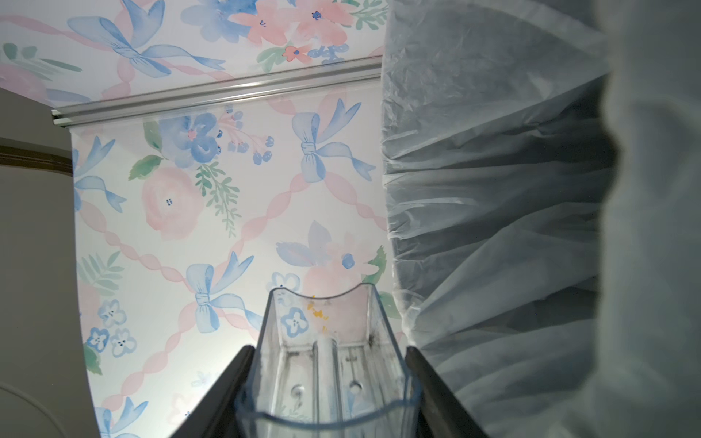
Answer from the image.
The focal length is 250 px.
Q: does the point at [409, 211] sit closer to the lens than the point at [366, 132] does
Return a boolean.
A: True
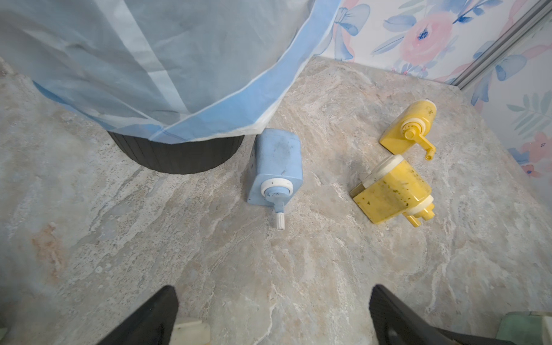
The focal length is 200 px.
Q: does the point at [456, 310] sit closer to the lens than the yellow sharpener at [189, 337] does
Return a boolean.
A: False
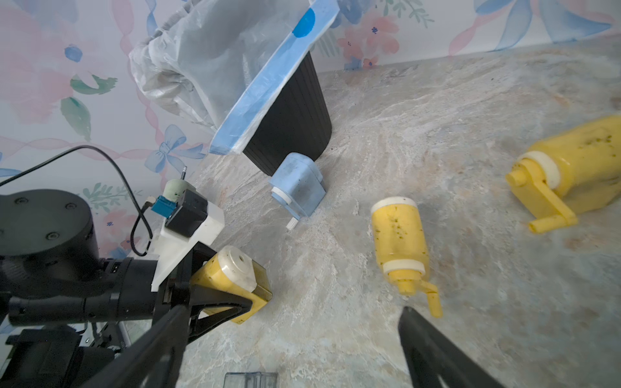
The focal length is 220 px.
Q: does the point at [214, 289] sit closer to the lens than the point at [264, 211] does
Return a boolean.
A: True
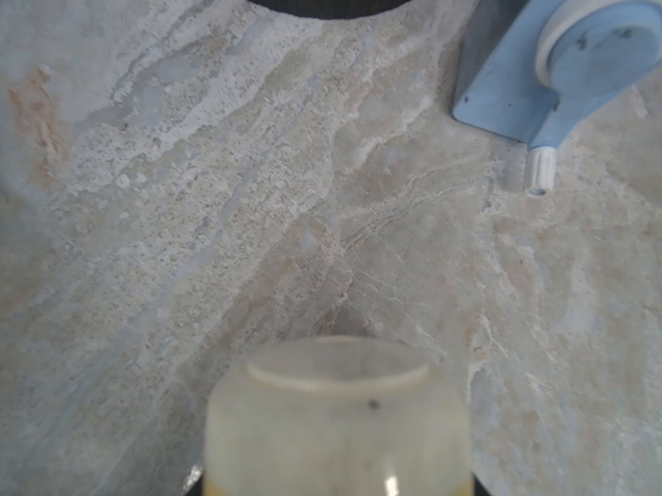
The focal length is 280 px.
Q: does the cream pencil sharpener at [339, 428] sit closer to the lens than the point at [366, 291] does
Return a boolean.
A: True
